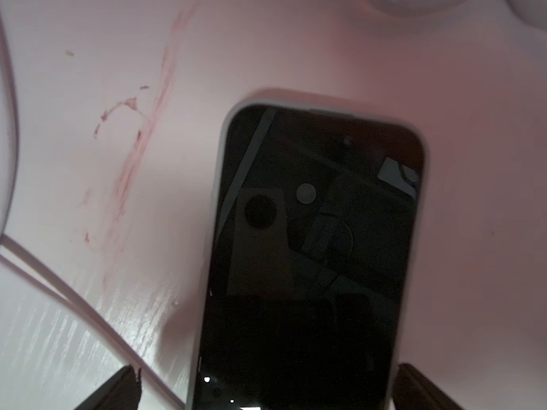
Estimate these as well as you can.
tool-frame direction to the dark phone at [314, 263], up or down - up
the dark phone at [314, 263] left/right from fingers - 1.9 cm to the right
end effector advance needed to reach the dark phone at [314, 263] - 2.2 cm
